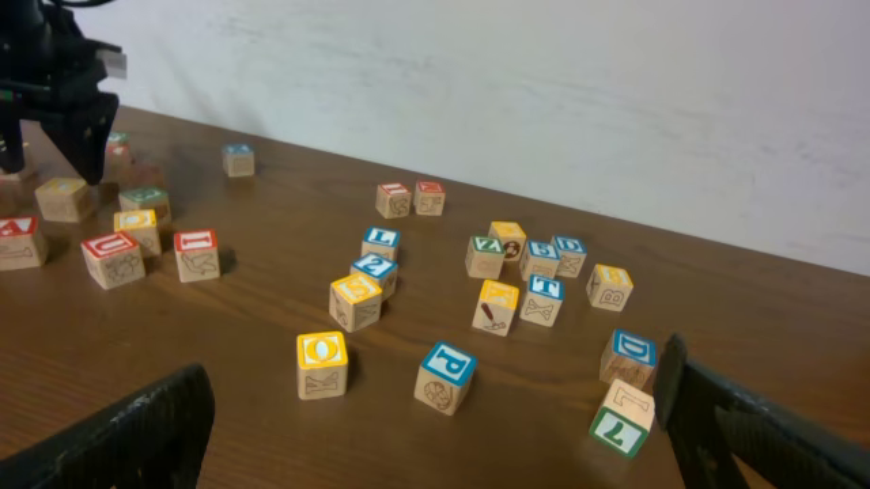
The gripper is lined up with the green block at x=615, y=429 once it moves 11.8 cm to the right and 15.7 cm down.
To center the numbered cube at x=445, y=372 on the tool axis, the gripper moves 0.8 cm to the right and 11.9 cm down.
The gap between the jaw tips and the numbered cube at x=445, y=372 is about 18.9 cm.
